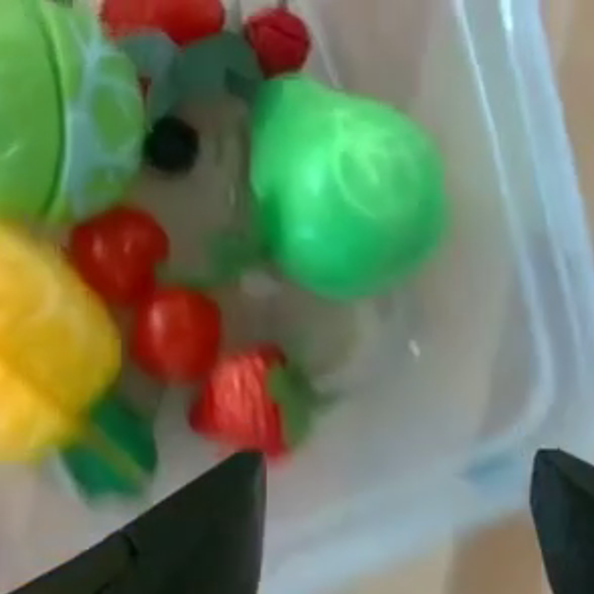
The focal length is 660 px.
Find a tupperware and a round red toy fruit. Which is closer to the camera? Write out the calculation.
Tupperware: at (465, 362), depth ≈ 21.1 cm
Round red toy fruit: at (178, 314), depth ≈ 16.3 cm
Compare the depths: 16.3 < 21.1
Closer: round red toy fruit
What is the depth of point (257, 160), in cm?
15.8
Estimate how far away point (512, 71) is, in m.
0.20
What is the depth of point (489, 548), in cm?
22.3
